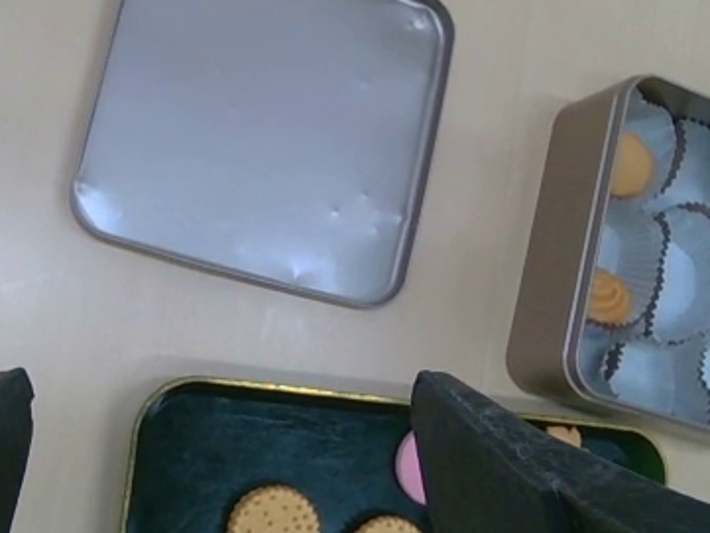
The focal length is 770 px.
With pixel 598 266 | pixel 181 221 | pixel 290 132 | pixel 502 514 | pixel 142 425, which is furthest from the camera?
pixel 598 266

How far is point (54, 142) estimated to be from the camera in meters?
0.37

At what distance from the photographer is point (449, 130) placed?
46.0cm

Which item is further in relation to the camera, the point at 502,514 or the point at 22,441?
the point at 22,441

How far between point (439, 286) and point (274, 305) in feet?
0.33

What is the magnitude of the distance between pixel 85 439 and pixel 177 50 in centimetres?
20.6

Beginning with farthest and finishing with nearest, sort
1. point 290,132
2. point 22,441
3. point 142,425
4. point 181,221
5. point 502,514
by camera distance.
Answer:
point 290,132
point 181,221
point 142,425
point 22,441
point 502,514

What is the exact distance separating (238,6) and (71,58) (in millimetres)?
95

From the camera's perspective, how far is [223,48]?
410 mm

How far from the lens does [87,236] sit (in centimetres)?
37.2

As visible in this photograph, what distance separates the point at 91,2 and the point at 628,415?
36.6 cm

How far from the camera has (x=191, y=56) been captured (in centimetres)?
40.2

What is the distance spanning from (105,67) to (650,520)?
14.32 inches

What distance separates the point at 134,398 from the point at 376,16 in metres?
0.25

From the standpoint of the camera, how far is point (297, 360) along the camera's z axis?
409 millimetres

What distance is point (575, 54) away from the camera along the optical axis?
500 mm

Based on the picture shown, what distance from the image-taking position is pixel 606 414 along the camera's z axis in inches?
18.34

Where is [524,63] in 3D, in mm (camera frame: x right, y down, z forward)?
(100, -121, 485)

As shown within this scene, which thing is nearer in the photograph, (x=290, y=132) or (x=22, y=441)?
(x=22, y=441)

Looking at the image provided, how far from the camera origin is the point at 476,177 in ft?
1.52

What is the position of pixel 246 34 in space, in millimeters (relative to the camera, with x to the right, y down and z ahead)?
(-59, -125, 416)

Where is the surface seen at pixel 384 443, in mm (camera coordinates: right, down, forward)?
(15, 97, 422)

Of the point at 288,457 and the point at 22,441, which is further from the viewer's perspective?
the point at 288,457
